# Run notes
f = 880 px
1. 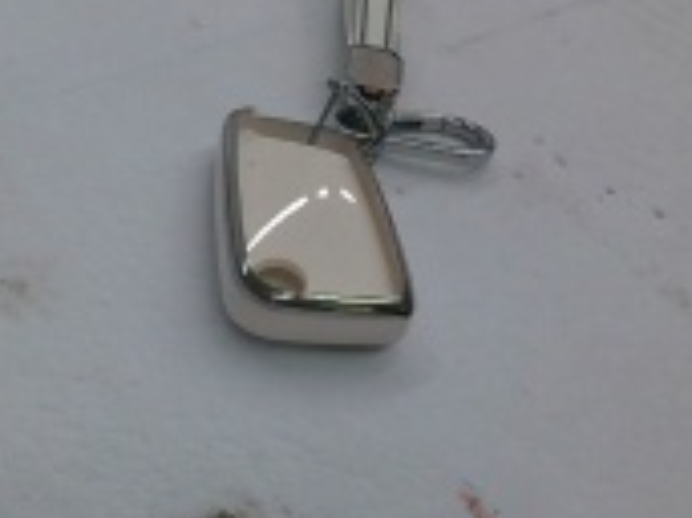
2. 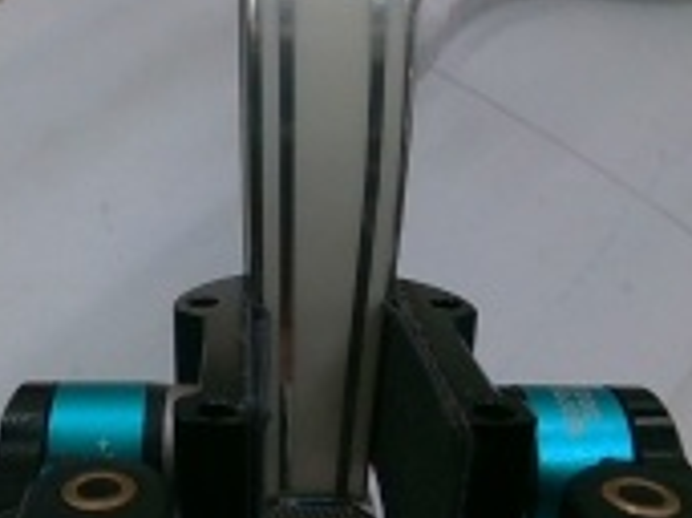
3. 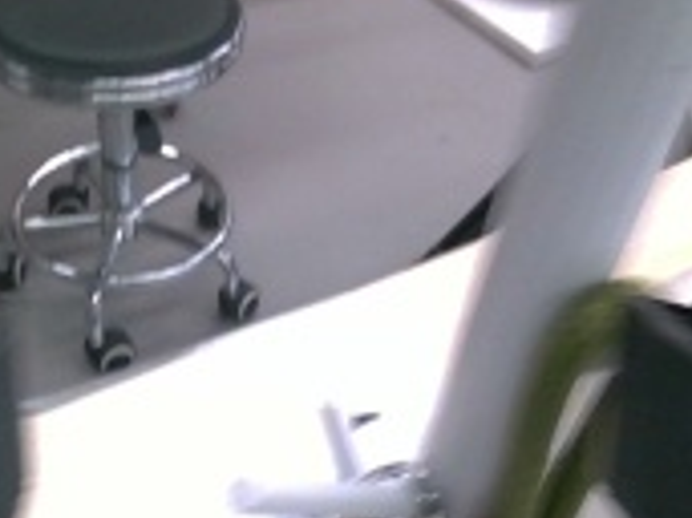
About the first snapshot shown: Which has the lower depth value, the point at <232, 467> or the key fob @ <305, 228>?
The point at <232, 467>
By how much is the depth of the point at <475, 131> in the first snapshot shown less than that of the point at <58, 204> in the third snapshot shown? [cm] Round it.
104 centimeters
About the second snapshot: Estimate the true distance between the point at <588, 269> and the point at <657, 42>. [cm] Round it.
9 centimeters
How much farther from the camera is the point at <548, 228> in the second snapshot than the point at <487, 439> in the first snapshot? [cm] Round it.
7 centimeters
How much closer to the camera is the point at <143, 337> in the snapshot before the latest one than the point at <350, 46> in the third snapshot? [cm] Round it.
170 centimeters
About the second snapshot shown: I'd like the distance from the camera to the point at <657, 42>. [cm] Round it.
30 centimeters
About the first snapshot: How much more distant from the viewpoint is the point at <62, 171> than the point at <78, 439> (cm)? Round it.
5 centimeters
